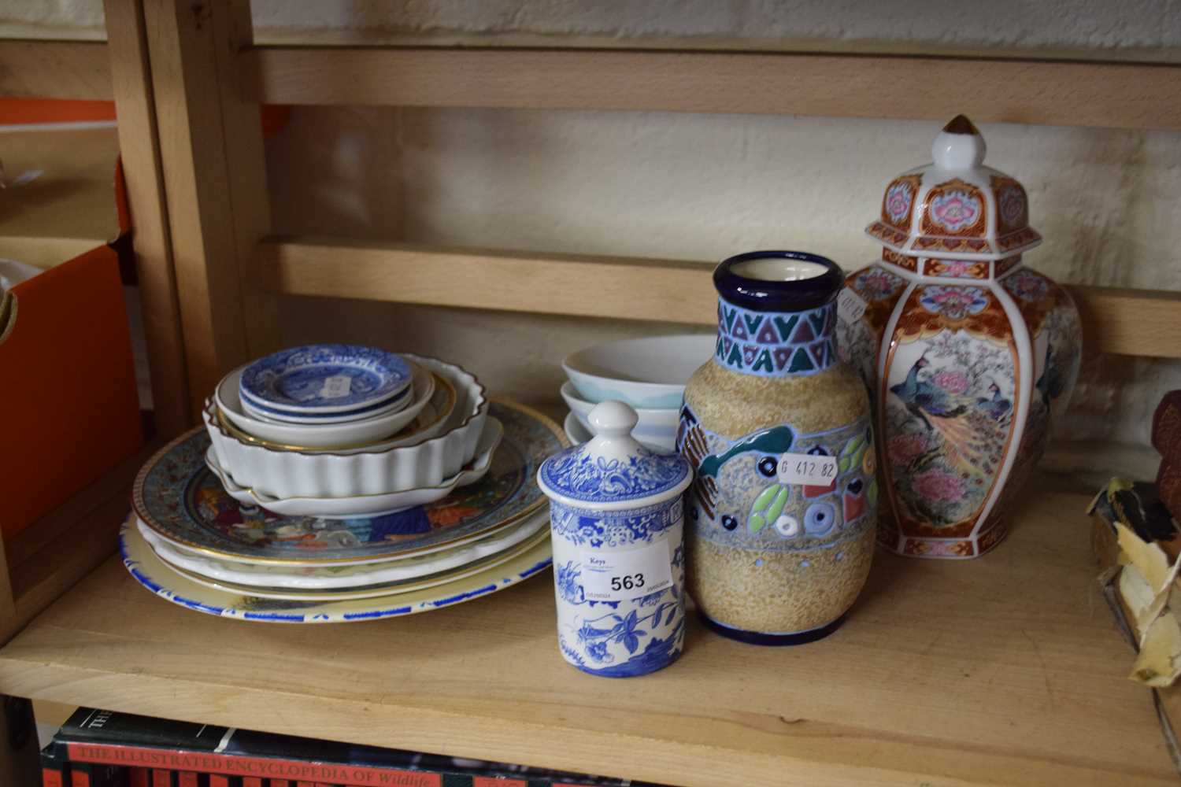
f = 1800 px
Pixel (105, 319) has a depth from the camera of 46.5 inches.
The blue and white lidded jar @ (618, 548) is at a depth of 38.8 inches.
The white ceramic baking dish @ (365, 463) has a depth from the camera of 42.0 inches.
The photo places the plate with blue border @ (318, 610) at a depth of 40.5 inches.
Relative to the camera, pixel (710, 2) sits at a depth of 48.5 inches.
